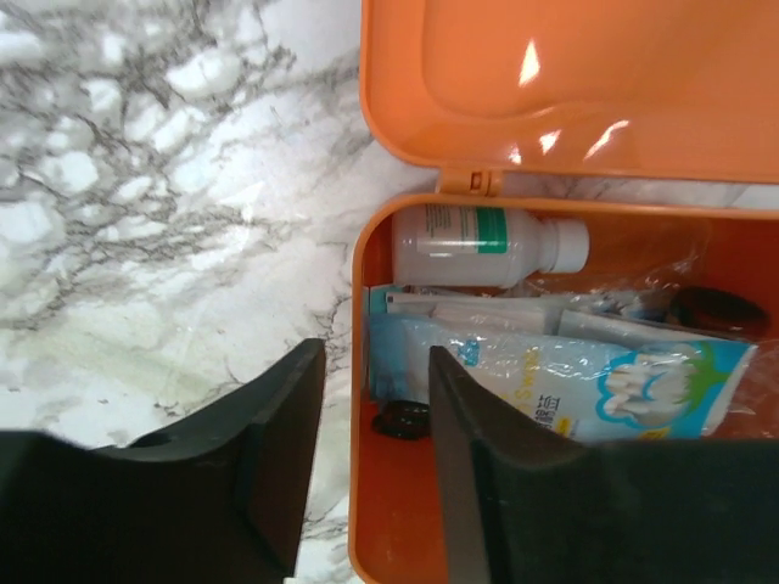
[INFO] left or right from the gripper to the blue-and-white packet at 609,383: right
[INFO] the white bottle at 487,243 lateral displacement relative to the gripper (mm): 53 to the right
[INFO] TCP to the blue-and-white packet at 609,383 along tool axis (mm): 36
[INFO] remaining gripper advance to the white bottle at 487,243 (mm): 91
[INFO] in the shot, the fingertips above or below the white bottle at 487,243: below
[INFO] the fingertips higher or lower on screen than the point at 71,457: higher
